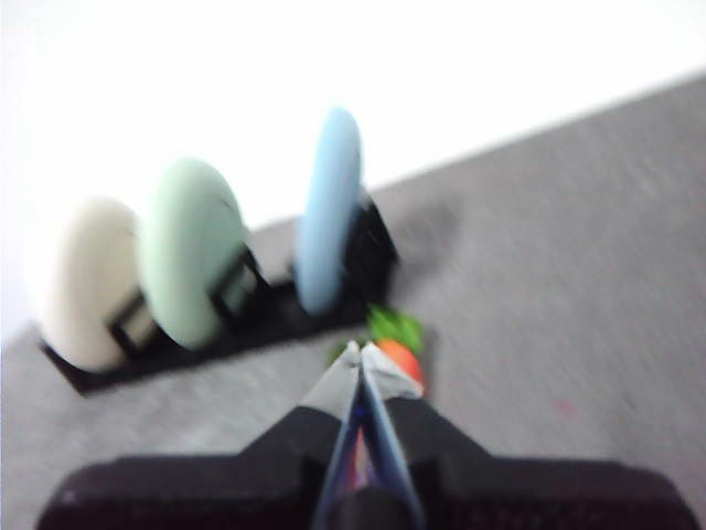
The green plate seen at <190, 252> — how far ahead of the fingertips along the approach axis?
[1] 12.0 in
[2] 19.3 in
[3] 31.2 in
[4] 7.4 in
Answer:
1
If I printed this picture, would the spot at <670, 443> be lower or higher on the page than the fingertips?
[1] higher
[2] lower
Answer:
2
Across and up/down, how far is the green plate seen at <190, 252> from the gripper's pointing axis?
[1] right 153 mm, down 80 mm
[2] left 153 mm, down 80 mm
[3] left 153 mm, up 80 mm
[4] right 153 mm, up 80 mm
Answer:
2
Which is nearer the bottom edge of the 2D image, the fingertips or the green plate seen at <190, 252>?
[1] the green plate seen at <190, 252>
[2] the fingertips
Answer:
2
